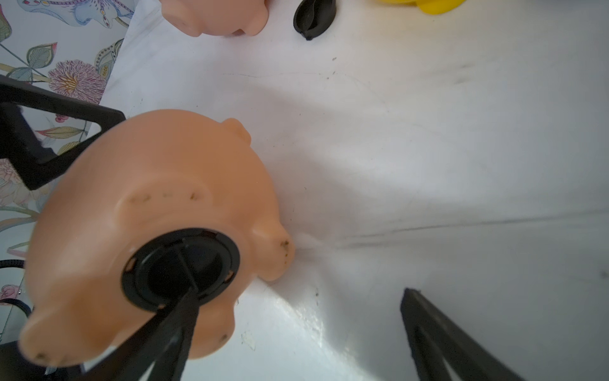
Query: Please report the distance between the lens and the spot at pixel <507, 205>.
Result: 91 mm
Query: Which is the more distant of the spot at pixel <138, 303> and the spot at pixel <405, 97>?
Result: the spot at pixel <405, 97>
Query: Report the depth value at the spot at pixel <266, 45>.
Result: 195 mm
